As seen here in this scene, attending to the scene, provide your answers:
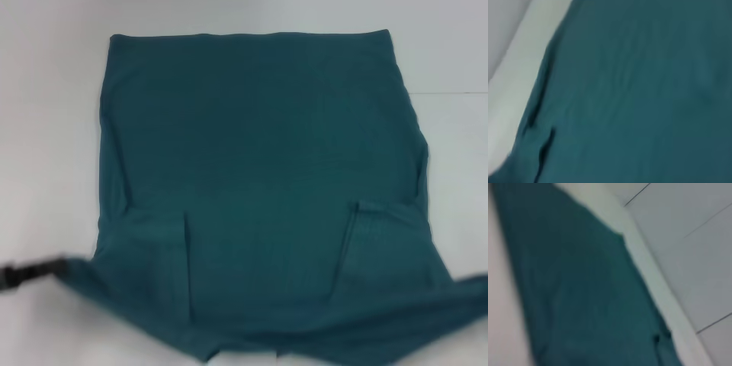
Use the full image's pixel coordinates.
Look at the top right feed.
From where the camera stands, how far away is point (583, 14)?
0.693 m

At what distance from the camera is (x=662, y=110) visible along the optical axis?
377mm

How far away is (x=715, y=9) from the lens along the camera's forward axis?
39.7cm

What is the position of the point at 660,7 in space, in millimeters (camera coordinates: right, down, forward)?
(67, -111, 490)

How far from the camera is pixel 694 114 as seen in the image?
342 millimetres

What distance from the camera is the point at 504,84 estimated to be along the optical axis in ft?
2.901

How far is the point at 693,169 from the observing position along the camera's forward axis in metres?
0.312

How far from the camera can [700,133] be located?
32.6 centimetres

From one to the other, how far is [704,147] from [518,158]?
34.0 cm

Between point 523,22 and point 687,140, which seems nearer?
point 687,140

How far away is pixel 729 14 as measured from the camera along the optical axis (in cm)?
37.6

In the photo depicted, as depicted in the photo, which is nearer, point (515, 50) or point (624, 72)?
point (624, 72)

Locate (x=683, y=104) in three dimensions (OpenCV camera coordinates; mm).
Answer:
(71, 13, 359)

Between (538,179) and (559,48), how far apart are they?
0.288 meters

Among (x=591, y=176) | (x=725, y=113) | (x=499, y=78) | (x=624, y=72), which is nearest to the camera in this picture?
(x=725, y=113)

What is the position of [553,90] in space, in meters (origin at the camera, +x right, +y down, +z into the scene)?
(-0.094, -0.003, 0.608)

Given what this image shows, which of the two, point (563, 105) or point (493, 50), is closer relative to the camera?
point (563, 105)

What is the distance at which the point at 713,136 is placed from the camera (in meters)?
0.315

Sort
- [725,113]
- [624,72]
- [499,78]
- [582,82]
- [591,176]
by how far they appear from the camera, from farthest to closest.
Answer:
[499,78] > [582,82] > [624,72] > [591,176] > [725,113]

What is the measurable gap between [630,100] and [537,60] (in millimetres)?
405

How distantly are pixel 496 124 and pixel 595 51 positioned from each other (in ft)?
1.081

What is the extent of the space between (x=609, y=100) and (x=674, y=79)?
10.5 centimetres

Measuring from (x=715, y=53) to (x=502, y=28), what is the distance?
847 mm
